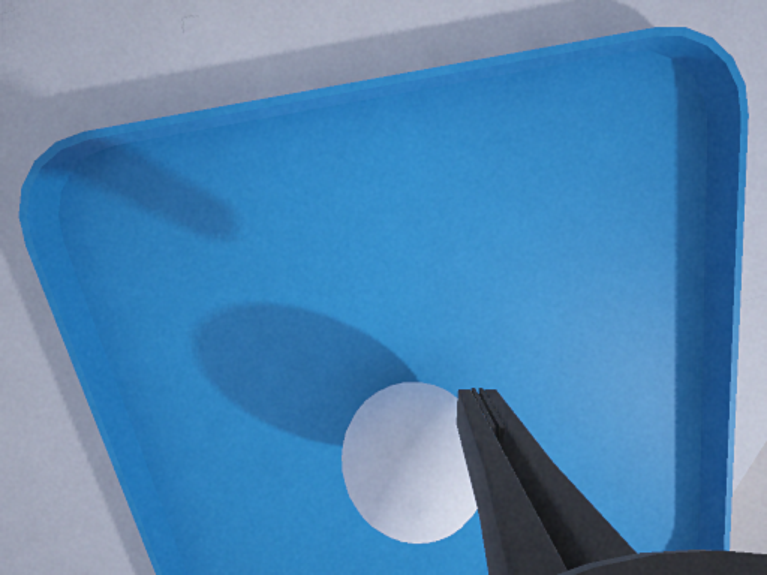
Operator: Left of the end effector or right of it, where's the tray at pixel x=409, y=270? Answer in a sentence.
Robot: In this image, the tray sits on the gripper's left.
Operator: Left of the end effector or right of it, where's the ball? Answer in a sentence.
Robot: In this image, the ball sits on the gripper's left.
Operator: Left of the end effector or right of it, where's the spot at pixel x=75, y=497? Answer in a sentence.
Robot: In this image, the spot at pixel x=75, y=497 sits on the gripper's left.
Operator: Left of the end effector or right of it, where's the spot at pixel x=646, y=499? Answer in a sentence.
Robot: In this image, the spot at pixel x=646, y=499 sits on the gripper's right.
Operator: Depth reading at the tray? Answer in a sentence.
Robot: From the viewpoint of this photo, the tray is 0.189 m away.
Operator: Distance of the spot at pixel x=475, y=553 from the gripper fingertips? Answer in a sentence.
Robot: The separation between the fingertips and the spot at pixel x=475, y=553 measures 0.161 m.
